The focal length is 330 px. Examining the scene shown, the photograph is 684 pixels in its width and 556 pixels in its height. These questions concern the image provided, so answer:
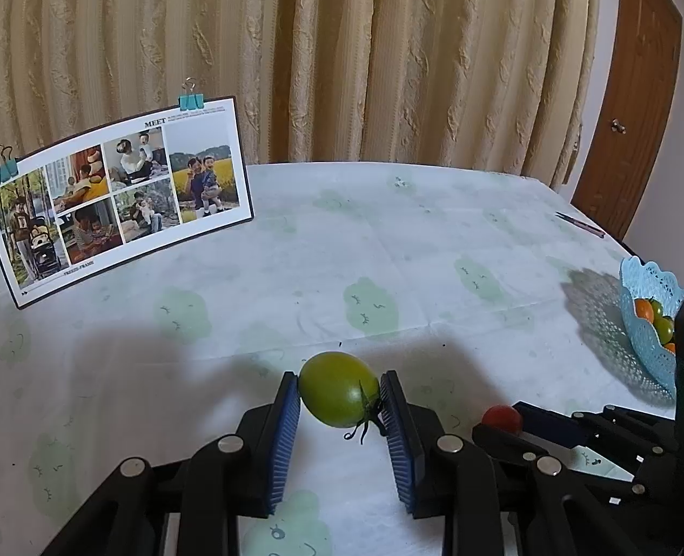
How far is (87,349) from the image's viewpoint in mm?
204

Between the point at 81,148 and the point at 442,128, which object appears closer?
the point at 81,148

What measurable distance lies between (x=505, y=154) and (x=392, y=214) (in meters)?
0.879

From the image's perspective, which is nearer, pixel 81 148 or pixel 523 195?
pixel 81 148

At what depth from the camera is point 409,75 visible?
2.633ft

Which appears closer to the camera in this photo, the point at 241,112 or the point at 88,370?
the point at 88,370

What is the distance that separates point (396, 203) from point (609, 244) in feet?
1.292

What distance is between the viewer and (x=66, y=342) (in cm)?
20.5

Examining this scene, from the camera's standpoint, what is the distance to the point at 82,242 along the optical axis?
0.841 ft

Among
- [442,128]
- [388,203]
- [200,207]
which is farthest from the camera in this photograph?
[442,128]

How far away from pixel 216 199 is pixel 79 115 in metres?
0.638

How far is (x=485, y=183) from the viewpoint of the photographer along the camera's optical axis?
0.523 m

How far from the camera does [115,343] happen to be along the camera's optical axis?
214 mm

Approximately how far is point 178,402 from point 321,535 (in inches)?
4.78

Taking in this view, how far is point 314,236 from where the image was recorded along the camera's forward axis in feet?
1.134

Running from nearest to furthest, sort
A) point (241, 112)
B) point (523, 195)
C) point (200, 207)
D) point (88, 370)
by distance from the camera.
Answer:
1. point (88, 370)
2. point (200, 207)
3. point (523, 195)
4. point (241, 112)

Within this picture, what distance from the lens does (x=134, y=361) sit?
0.205 meters

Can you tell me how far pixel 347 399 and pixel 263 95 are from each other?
0.772 metres

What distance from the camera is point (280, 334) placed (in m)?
0.240

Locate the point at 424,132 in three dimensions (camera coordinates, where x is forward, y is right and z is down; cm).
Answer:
(89.1, 24.2, -42.8)

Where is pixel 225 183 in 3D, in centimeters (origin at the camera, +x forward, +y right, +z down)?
(33.5, -12.5, -10.3)

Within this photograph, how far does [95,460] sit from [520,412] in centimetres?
27.4

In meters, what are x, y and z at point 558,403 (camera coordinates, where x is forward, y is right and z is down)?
(0.202, 0.167, 0.093)
